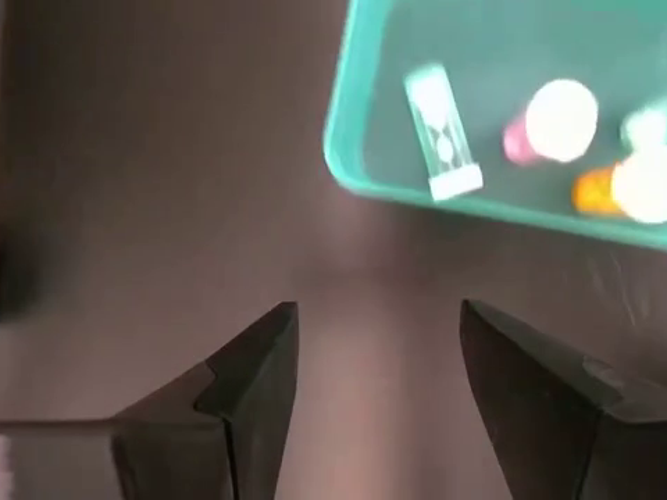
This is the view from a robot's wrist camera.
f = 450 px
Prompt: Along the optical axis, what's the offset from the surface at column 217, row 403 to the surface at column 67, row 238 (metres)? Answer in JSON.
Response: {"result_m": 0.213}

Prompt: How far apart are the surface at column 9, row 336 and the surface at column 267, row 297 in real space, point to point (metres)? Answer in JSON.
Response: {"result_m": 0.167}

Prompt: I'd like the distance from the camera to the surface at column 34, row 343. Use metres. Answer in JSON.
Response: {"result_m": 0.279}

